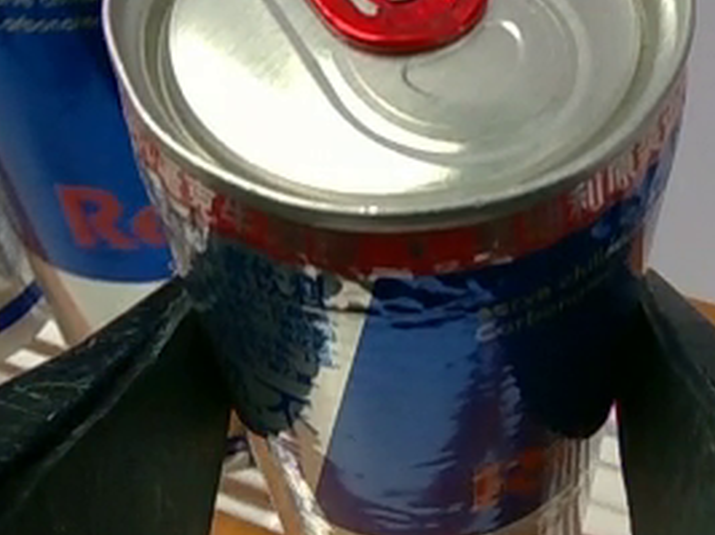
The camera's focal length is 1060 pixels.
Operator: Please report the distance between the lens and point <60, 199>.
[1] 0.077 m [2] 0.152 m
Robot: [2]
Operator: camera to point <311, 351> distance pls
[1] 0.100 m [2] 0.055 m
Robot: [1]
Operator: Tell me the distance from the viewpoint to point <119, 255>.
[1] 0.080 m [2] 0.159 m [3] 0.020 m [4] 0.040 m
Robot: [2]
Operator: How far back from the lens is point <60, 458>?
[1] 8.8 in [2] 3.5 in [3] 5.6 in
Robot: [2]
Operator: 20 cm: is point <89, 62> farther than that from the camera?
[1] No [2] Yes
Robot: [1]
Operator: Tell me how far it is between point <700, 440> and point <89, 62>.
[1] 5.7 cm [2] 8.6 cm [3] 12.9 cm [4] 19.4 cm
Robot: [2]
